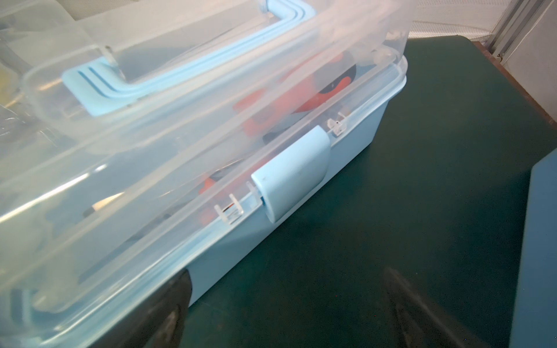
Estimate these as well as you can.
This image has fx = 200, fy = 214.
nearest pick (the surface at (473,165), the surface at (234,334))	the surface at (234,334)
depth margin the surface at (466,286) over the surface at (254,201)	3 centimeters
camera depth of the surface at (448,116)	25 centimeters
